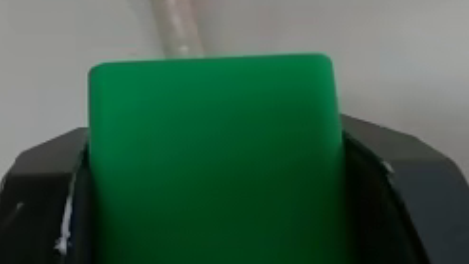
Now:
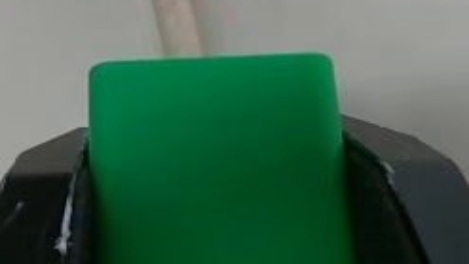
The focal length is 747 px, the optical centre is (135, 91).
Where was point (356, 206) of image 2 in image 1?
on the gripper
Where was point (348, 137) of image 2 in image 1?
on the gripper
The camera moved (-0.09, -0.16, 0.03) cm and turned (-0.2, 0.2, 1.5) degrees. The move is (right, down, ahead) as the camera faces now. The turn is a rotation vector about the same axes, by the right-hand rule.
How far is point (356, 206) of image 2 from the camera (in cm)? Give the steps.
Same point in image 1: it moves with the camera, so can't triangulate
Depth ≈ 7.8 cm
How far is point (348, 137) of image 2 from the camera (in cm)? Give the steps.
Same point in image 1: it moves with the camera, so can't triangulate
Depth ≈ 8.3 cm
